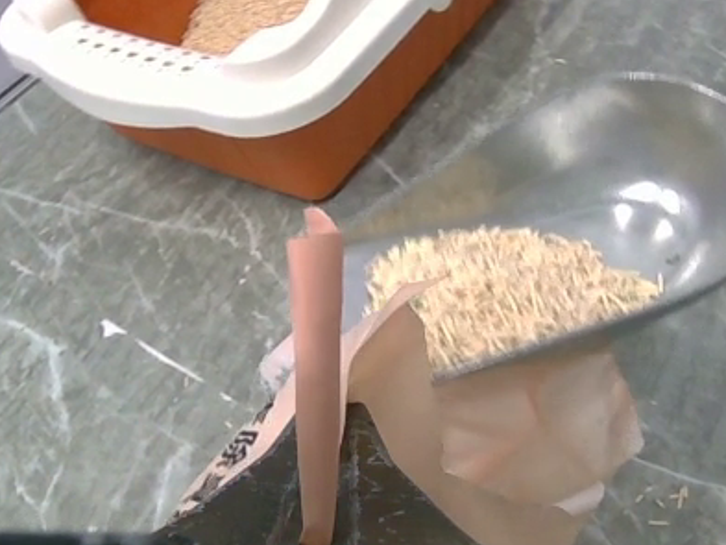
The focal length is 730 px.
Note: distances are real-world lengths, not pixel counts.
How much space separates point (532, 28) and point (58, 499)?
468mm

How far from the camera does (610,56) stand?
0.528 meters

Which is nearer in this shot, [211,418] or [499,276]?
[499,276]

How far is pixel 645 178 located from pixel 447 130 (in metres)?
0.293

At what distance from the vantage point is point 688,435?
1.122ft

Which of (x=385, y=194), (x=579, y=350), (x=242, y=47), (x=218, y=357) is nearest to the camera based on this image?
(x=579, y=350)

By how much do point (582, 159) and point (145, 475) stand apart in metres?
0.289

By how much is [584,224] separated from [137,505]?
282 millimetres

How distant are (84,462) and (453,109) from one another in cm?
34.0

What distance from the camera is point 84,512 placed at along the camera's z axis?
15.26 inches

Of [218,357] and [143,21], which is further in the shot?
[143,21]

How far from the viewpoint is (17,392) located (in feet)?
1.482

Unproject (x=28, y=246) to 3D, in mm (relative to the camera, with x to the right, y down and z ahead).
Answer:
(-247, -19, 538)

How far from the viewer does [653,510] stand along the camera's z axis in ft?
1.062

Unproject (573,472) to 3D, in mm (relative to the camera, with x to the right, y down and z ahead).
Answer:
(62, 59, 209)

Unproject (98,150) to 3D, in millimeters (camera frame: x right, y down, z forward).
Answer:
(-213, -98, 592)

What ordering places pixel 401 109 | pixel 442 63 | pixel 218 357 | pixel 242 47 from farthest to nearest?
pixel 442 63 > pixel 401 109 > pixel 218 357 > pixel 242 47

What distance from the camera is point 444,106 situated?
1.749ft

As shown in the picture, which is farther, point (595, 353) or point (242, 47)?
point (242, 47)

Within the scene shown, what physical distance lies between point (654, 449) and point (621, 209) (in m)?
0.160

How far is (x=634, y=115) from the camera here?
0.755 feet

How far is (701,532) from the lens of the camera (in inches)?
12.32

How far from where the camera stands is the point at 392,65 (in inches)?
18.68
